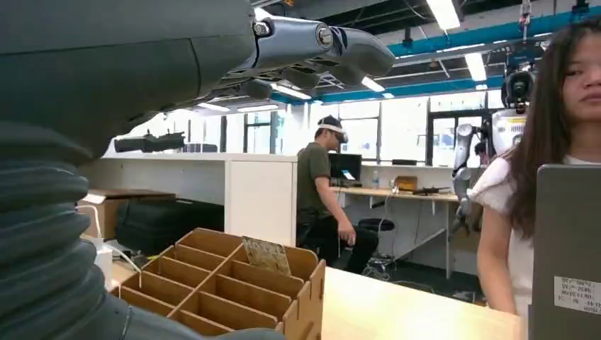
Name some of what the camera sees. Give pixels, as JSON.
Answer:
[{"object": "cardboard box", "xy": [227, 282]}]

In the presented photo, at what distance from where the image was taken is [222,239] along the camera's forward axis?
384 mm

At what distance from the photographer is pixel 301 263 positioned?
33.4cm
